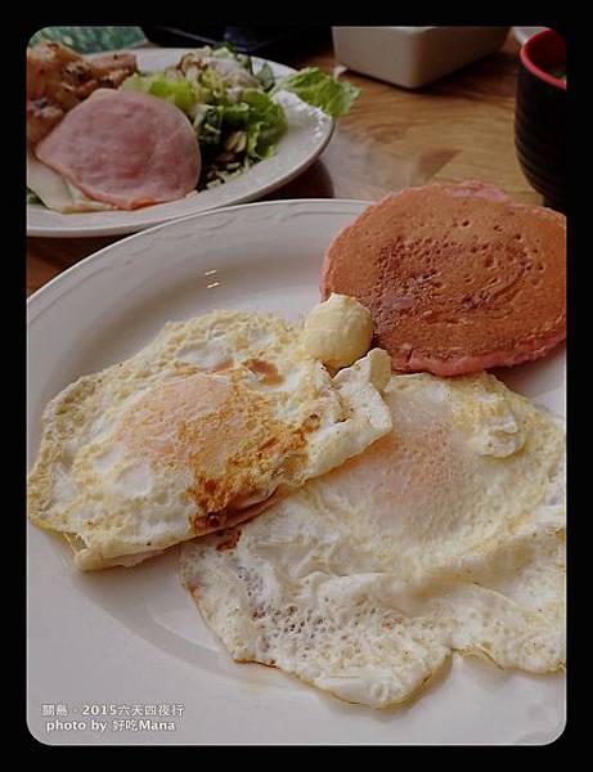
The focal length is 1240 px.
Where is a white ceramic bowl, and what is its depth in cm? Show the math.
Pixel: (413, 50)
Endpoints: (336, 54), (502, 44)
Span in the image = √((502 − 336)² + (54 − 44)²) = 166 px
Physical span ≈ 9.8 cm
Distance = focal length × physical span / span in the image = 1240 × 9.8 / 166 = 73.2 cm
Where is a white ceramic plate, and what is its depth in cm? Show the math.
Pixel: (148, 597)
Endpoints: (140, 234), (275, 740)
Span in the image = √((275 − 140)² + (740 − 234)²) = 524 px
Physical span ≈ 18.0 cm
Distance = focal length × physical span / span in the image = 1240 × 18.0 / 524 = 42.6 cm
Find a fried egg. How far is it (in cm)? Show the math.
Pixel: (404, 551)
Endpoints: (224, 643), (561, 471)
Span in the image = √((561 − 224)² + (643 − 471)²) = 378 px
Physical span ≈ 13.2 cm
Distance = focal length × physical span / span in the image = 1240 × 13.2 / 378 = 43.3 cm
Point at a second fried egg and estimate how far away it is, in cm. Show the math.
Pixel: (196, 435)
Endpoints: (28, 502), (386, 360)
Span in the image = √((386 − 28)² + (502 − 360)²) = 385 px
Physical span ≈ 14.0 cm
Distance = focal length × physical span / span in the image = 1240 × 14.0 / 385 = 45.1 cm
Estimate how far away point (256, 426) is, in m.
0.450
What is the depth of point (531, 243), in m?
0.517
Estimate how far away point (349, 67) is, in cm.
75.6
